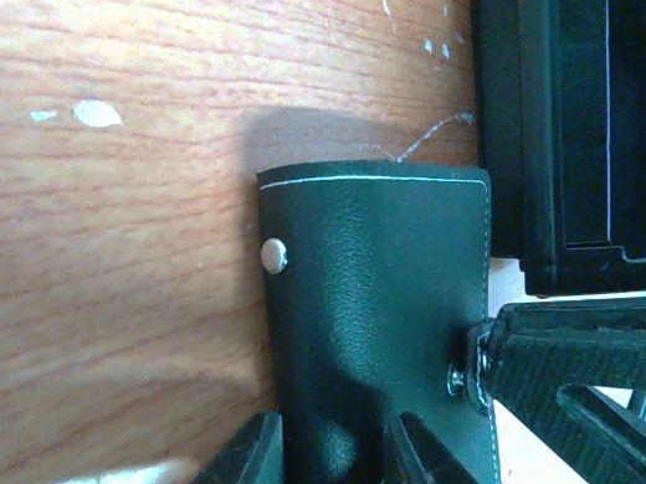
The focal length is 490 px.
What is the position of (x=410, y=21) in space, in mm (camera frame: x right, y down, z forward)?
(23, -57, 129)

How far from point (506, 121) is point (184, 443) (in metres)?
0.137

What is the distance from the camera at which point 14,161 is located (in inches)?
2.21

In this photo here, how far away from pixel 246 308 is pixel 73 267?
1.21 inches

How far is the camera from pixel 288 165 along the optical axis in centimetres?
9.3

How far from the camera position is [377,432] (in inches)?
3.56

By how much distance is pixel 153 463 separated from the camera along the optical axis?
7.0cm

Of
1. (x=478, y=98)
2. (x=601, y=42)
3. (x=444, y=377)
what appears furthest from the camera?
(x=478, y=98)

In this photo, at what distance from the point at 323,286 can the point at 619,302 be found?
7.3 cm

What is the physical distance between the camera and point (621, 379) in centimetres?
9.4

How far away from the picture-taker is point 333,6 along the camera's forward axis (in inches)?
4.02

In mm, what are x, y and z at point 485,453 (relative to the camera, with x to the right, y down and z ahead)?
(43, 56, 125)

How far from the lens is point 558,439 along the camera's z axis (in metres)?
0.099

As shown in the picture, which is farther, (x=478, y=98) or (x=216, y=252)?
(x=478, y=98)

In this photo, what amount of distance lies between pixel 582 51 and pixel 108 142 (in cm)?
13.3

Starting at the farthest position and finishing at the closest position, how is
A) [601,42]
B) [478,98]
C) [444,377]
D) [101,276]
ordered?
[478,98] > [601,42] > [444,377] > [101,276]

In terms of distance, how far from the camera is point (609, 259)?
0.138 metres

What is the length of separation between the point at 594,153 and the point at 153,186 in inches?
4.91

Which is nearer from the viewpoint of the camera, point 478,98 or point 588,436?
point 588,436

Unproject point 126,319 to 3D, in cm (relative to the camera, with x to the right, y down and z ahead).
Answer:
(-2.7, 1.1, 6.6)

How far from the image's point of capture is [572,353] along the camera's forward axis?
0.097m

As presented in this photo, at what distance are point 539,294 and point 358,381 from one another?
0.307ft

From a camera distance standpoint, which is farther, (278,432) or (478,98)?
(478,98)
